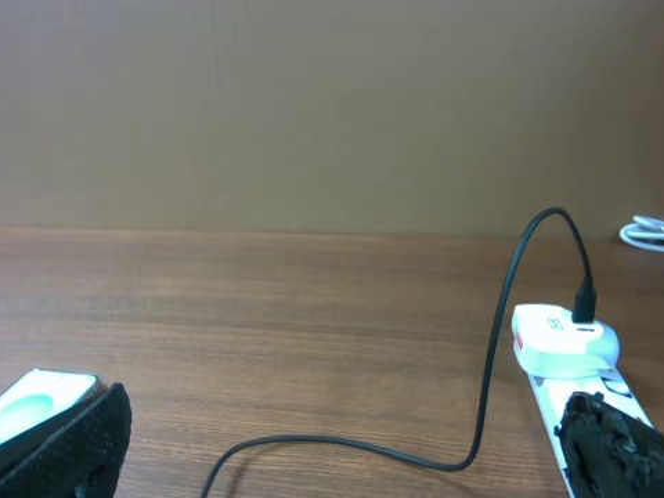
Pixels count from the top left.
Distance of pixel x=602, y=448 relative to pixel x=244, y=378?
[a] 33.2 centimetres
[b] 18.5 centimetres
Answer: a
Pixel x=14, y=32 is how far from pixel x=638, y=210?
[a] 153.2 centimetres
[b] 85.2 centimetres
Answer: b
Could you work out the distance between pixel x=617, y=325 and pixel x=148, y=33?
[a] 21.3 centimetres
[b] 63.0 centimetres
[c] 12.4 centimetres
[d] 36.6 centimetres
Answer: b
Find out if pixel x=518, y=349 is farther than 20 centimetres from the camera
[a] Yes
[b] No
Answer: a
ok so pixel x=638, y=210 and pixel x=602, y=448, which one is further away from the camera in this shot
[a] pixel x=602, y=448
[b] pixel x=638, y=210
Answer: b
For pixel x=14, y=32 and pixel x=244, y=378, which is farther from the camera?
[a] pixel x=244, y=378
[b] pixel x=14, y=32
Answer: b
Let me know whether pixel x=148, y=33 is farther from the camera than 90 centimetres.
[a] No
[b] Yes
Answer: a
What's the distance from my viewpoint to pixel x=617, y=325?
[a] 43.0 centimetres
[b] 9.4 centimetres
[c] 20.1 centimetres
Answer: a
